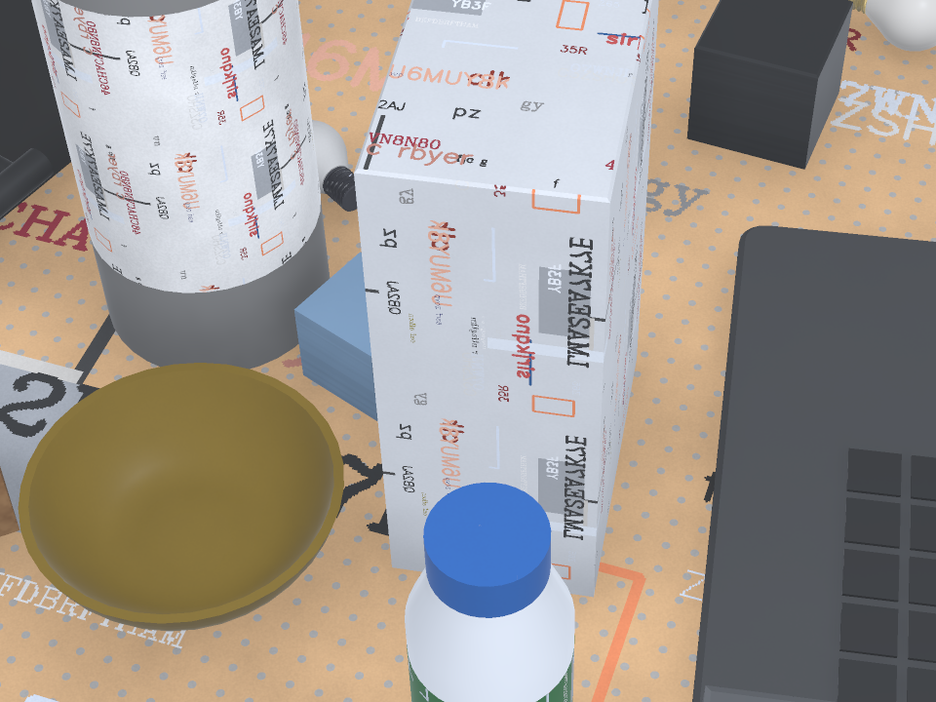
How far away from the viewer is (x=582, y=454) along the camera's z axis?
1.716 ft

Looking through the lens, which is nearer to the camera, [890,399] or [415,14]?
[415,14]

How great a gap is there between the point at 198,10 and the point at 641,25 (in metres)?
0.123

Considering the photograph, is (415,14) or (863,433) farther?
(863,433)

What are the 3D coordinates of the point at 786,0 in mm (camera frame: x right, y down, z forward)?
(113, -125, 685)

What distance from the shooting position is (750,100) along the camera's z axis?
67.8cm

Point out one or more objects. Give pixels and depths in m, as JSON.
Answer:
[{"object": "block", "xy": [768, 76], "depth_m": 0.667}, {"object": "bowl", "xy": [181, 495], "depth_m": 0.598}]

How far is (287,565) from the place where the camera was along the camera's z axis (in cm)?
57.2

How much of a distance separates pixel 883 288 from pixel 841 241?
2.4cm

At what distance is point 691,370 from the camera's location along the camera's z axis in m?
0.631

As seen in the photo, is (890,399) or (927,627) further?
(890,399)

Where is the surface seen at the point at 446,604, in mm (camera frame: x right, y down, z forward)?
(-5, 60, 457)

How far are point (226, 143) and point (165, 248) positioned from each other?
46 millimetres

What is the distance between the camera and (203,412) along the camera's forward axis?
0.604 metres

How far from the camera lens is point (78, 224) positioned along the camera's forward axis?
2.242 ft

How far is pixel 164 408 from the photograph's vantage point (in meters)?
0.602

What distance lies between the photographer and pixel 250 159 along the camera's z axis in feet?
1.878

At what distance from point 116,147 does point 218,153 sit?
3.0 cm
